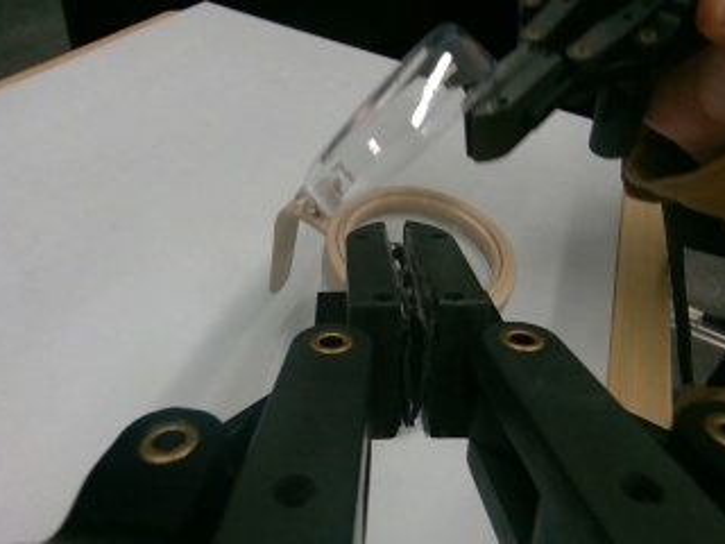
measured depth of pixel x=422, y=155: 42.5 cm
pixel x=436, y=366 depth from viewpoint: 8.1 cm
pixel x=529, y=103 observed depth: 17.7 cm
pixel x=356, y=198/pixel x=146, y=354 farther from lens: pixel x=146, y=354
camera range to pixel x=336, y=481: 5.1 cm
direct distance pixel x=529, y=103–pixel x=356, y=198: 7.8 cm
camera range to pixel x=35, y=422: 22.2 cm
